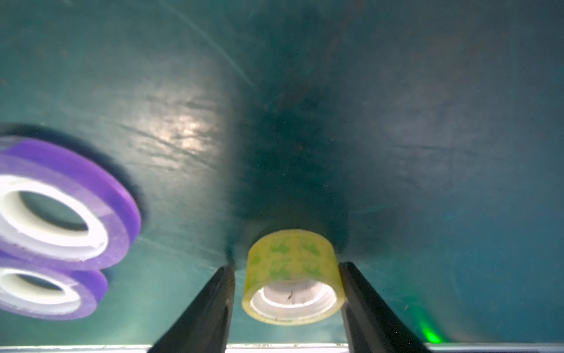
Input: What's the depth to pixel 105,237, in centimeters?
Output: 7.5cm
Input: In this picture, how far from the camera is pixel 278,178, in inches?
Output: 2.8in
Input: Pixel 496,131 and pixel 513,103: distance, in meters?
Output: 0.009m
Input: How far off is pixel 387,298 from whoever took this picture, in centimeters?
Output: 12.0cm
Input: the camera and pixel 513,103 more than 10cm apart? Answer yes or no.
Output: no
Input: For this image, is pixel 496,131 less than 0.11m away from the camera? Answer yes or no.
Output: yes
